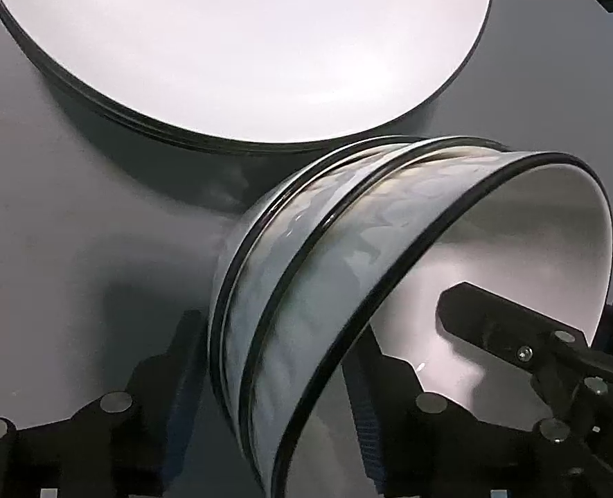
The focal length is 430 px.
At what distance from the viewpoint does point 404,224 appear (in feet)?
0.266

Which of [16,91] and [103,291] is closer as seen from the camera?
[16,91]

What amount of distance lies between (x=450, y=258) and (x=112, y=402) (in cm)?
13.4

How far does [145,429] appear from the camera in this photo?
0.074m

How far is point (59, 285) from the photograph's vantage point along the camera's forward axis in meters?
0.131

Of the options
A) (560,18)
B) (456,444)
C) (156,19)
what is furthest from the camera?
(560,18)

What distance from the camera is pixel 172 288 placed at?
149 mm

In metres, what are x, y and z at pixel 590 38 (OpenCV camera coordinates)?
(0.216, -0.148, 0.234)

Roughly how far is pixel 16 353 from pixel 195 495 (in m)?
0.103

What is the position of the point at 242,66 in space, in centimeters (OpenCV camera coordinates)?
(-1.9, -5.6, 12.0)

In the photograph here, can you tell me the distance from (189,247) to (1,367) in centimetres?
8.9

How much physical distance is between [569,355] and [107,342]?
159 millimetres

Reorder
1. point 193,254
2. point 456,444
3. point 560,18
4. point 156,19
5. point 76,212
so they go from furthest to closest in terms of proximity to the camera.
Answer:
point 560,18
point 193,254
point 76,212
point 156,19
point 456,444

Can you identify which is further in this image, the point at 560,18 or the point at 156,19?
the point at 560,18

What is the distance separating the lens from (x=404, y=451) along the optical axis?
0.073m

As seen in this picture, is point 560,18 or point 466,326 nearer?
point 466,326

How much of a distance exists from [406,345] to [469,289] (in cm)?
3.5

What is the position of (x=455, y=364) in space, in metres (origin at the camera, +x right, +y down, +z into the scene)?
(0.062, 0.049, 0.165)

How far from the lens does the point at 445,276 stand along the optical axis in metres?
0.165

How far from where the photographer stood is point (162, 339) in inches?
5.94

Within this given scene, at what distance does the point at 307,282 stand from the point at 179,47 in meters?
0.079

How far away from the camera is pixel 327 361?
0.077 metres

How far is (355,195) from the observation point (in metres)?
0.098
